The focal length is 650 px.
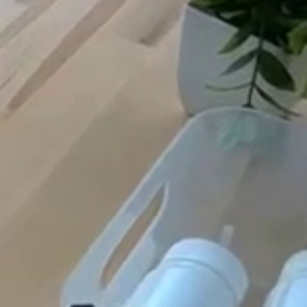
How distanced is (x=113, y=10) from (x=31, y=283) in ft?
0.86

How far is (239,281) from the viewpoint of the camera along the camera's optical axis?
26.7cm

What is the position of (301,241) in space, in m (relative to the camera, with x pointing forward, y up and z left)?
(0.335, -0.045, -0.072)

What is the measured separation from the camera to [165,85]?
429 mm

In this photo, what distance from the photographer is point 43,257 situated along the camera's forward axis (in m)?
0.30

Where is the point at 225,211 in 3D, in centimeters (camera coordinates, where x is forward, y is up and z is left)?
(32.5, -2.9, -3.4)

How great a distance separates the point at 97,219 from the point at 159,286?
0.09 meters

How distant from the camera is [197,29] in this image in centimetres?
36.0

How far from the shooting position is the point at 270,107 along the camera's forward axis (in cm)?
34.8

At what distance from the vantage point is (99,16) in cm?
48.5

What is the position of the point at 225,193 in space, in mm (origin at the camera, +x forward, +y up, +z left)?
(320, -20, -33)

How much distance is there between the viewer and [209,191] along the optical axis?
0.30 meters

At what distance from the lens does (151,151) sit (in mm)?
376

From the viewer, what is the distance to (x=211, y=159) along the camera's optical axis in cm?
28.8
